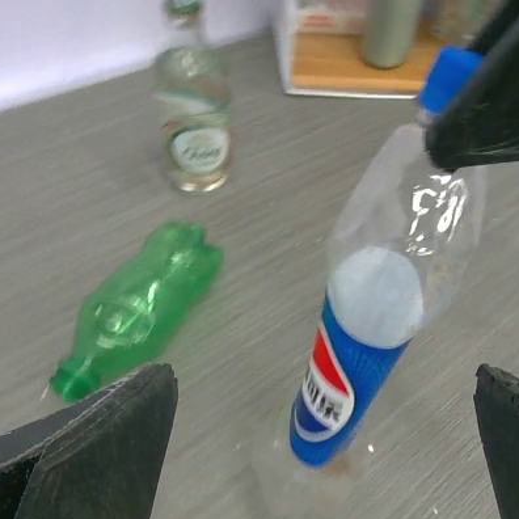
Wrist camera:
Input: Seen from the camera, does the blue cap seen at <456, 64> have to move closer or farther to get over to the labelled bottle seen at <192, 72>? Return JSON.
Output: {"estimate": "farther"}
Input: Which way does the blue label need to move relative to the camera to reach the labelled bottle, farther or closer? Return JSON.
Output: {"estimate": "farther"}
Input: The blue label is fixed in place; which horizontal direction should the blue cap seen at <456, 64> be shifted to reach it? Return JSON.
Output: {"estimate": "left"}
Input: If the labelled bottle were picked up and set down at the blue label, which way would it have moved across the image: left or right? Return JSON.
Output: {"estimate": "right"}
